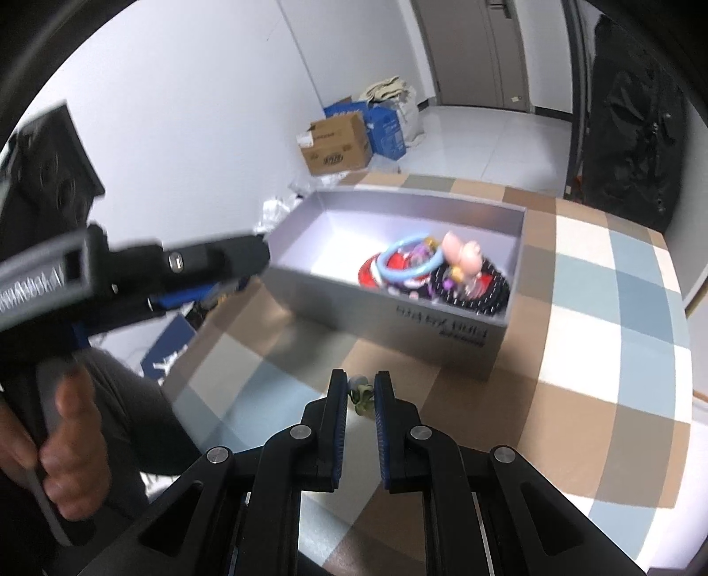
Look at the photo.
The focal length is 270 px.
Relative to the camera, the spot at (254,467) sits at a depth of 6.5 centimetres.
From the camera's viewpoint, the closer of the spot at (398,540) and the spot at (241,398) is the spot at (398,540).
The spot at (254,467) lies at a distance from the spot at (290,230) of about 19.5 centimetres.
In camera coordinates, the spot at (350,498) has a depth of 12.9 centimetres.
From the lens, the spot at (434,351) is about 15.3 centimetres away.
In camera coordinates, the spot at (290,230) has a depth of 22.1 centimetres.
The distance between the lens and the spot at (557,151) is 104.9 centimetres.
